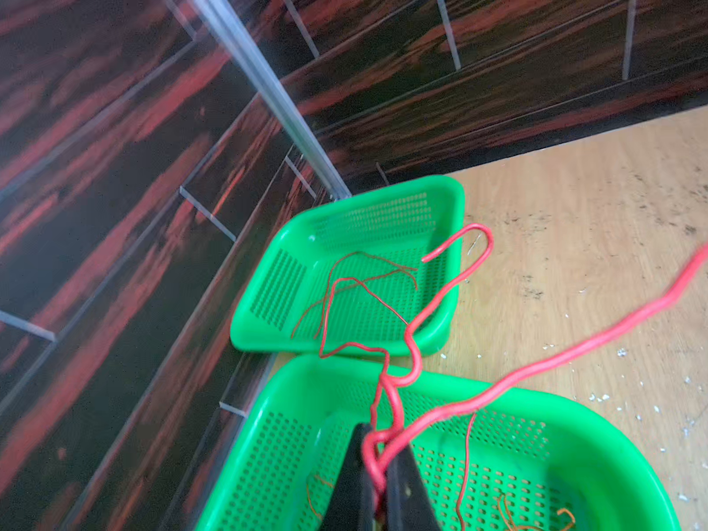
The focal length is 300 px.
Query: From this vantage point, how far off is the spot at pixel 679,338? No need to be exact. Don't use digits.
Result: Two hundred sixty millimetres
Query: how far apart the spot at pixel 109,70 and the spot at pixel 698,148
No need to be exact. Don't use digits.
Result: Seven hundred sixty-three millimetres
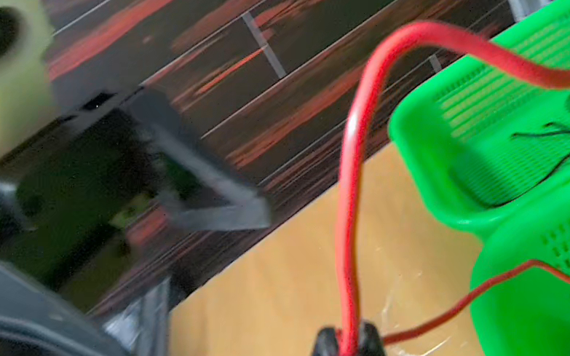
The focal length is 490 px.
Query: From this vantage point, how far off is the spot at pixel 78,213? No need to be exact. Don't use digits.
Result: Two hundred twenty-two millimetres
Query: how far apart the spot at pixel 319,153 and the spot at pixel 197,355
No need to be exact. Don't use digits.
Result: Three hundred twenty-two millimetres
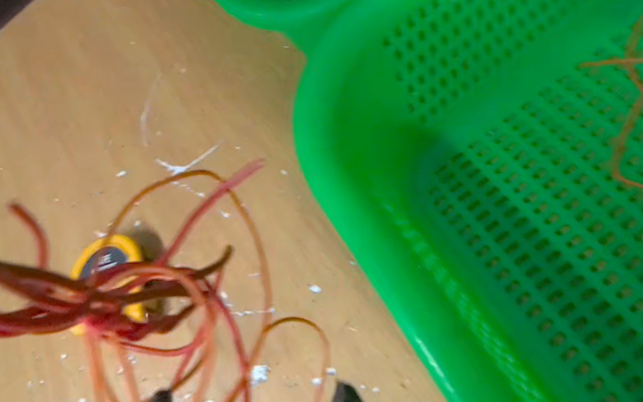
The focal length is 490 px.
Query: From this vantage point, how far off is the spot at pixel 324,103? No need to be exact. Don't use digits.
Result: Two hundred fifteen millimetres
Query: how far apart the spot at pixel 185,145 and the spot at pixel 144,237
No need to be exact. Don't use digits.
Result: Sixty-nine millimetres
